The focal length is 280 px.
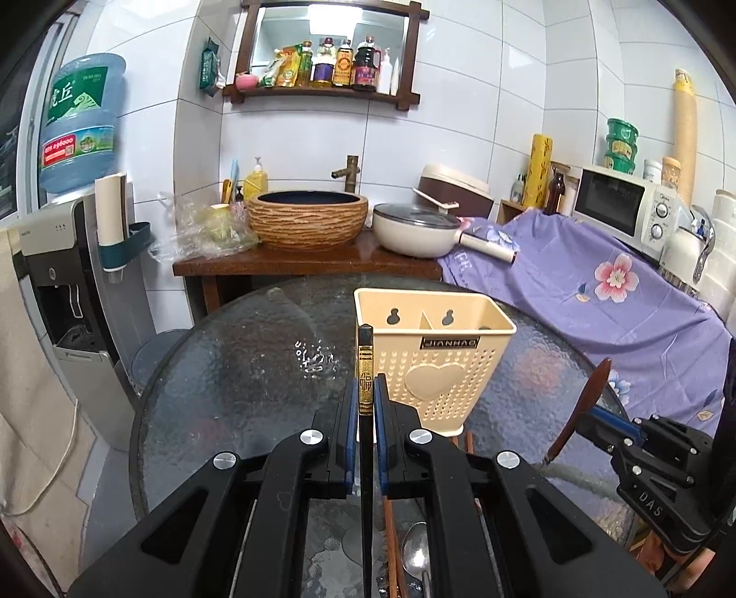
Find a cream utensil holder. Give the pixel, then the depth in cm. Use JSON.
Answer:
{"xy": [432, 359], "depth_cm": 23.2}

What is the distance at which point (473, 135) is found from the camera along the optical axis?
1.029 metres

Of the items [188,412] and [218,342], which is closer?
[188,412]

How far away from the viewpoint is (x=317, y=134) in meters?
0.950

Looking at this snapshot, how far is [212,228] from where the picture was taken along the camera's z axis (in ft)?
2.361

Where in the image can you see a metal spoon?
(416, 556)

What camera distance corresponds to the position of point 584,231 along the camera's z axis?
2.500 feet

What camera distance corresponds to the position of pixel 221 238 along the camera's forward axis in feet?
2.386

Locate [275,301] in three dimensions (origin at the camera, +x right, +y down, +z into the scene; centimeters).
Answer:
(-18.5, -1.7, 54.7)

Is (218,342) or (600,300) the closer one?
(218,342)

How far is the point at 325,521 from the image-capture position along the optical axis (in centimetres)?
20.3

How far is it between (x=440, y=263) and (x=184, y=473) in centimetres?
81.1

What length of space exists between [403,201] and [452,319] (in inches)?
38.71

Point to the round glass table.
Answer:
(239,368)

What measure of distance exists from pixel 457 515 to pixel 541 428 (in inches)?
14.45

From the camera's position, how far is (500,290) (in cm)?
78.0

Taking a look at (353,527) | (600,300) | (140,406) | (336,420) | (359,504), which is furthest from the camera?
(600,300)

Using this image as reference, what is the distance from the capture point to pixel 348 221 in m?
0.772

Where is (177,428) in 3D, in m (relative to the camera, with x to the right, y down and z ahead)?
(-0.227, 0.142, 0.260)

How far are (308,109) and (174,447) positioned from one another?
114.5cm
